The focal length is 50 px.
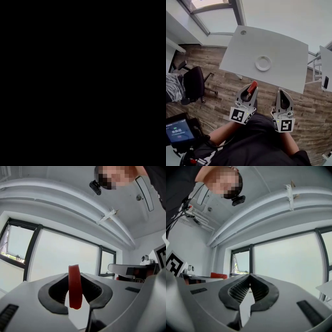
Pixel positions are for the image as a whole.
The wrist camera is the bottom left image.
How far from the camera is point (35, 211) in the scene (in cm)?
60.7

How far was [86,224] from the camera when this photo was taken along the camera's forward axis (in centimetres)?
112.6

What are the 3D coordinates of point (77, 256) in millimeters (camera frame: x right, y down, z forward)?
(-136, 182, 1291)

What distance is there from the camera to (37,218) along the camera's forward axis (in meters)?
0.667

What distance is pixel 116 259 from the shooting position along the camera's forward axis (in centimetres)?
200.3

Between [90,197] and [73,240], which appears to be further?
[73,240]

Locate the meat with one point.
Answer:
(75, 287)

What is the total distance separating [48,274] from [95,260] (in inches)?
49.93

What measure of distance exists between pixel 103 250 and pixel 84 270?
88.0cm

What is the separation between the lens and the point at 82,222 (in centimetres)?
108.5

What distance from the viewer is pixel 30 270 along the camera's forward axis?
2.299 ft

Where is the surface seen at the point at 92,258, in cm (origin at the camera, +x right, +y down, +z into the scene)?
(28.7, 28.5, 154.5)

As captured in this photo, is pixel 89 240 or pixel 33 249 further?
pixel 89 240

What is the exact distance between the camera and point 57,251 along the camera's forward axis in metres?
1.066

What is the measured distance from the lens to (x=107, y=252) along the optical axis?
1832 mm

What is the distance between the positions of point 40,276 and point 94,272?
4.438ft

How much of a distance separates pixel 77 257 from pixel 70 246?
1.004 feet

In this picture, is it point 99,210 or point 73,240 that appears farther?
point 73,240
